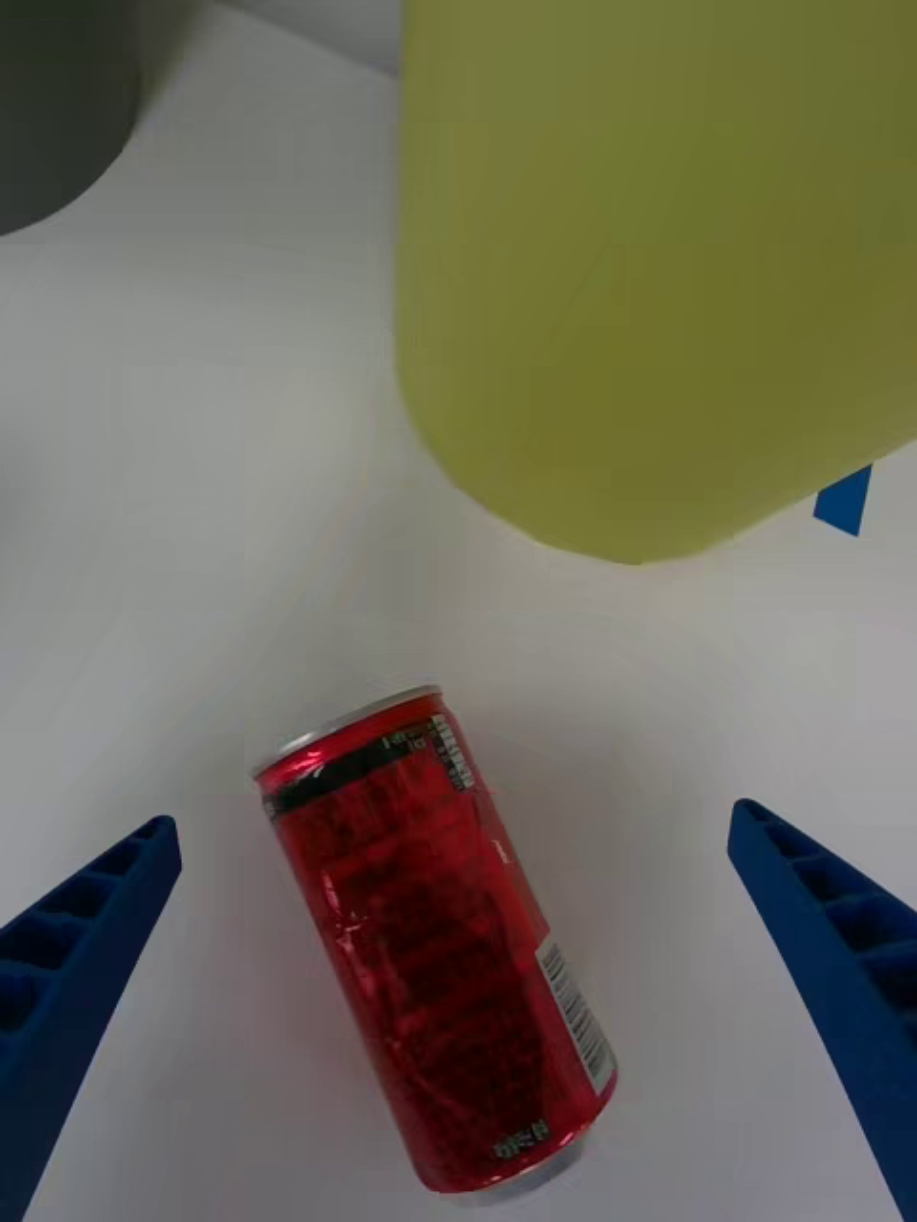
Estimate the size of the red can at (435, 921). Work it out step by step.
Physical size ≈ 10.2 cm
Edges: (350, 717), (543, 1180)
Size in pixels = √((543 - 350)² + (1180 - 717)²) = 502 px
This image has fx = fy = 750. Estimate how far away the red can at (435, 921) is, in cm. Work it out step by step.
Distance = focal length × physical size / size in pixels = 750 × 10.2 / 502 = 15.2 cm
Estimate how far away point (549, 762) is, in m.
0.228
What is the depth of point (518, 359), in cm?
17.2
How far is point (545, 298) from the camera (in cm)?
15.0
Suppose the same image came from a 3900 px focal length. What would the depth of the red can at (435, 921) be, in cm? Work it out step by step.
Distance = focal length × physical size / size in pixels = 3900 × 10.2 / 502 = 79.2 cm
